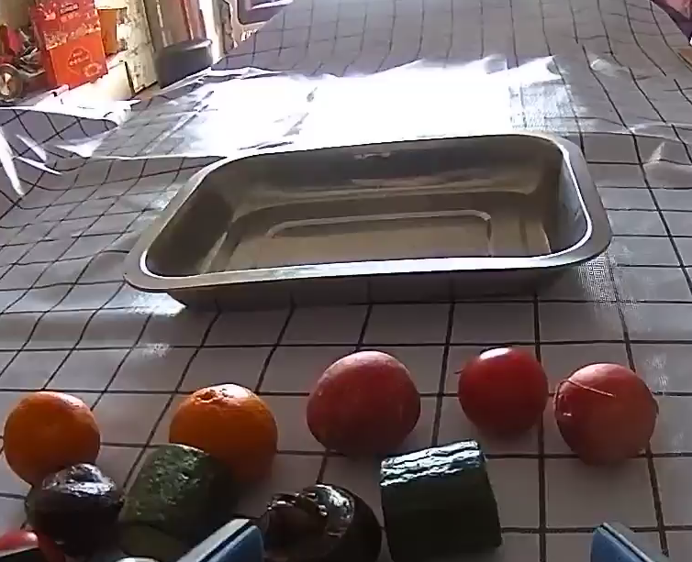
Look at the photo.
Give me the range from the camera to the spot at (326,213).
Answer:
0.443 m
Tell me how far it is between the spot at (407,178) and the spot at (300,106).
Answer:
0.270 m
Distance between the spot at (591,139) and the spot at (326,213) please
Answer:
0.200 m
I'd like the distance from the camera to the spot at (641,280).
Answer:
0.328 m
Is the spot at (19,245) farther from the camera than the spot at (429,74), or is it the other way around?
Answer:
the spot at (429,74)
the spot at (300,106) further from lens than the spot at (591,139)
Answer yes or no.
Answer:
yes
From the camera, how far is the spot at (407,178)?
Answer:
0.449 m
